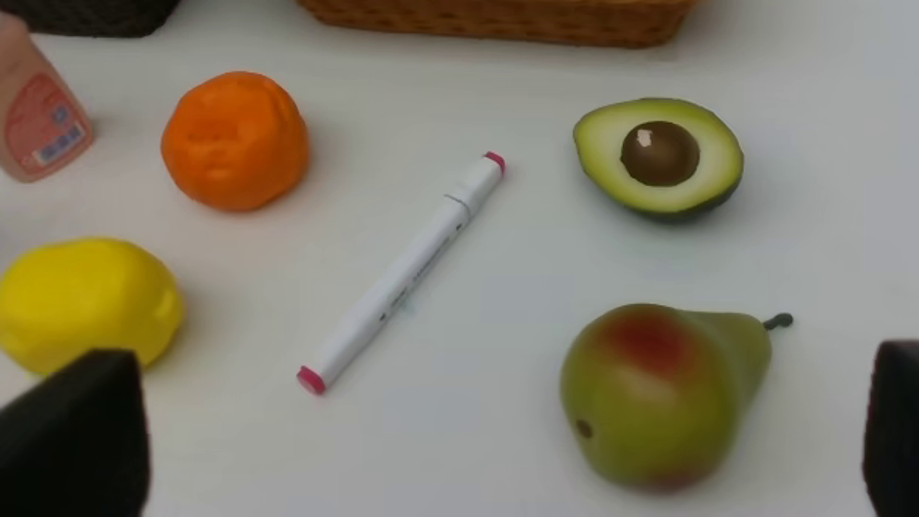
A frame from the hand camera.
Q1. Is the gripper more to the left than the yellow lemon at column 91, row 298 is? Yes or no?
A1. no

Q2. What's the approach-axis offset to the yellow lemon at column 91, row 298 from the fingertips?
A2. About 0.237 m.

